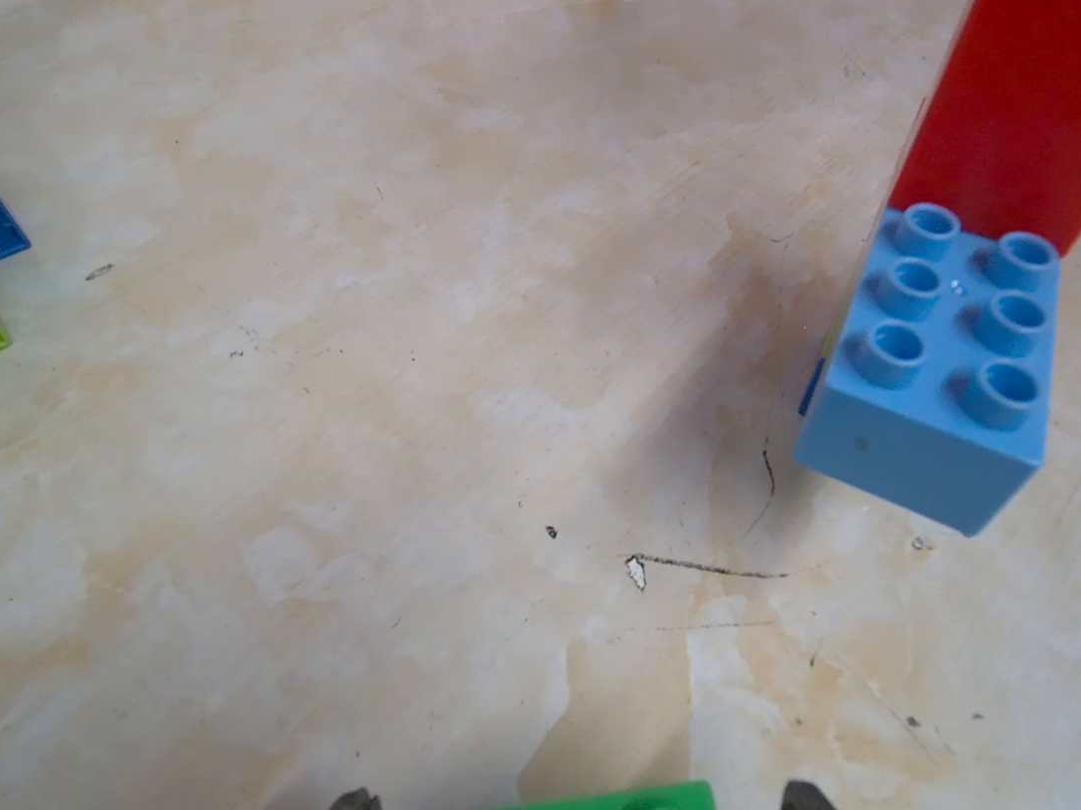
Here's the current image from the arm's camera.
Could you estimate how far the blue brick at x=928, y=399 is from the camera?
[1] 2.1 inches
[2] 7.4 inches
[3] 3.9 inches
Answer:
3
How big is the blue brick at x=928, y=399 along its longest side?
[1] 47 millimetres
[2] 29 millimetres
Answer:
1
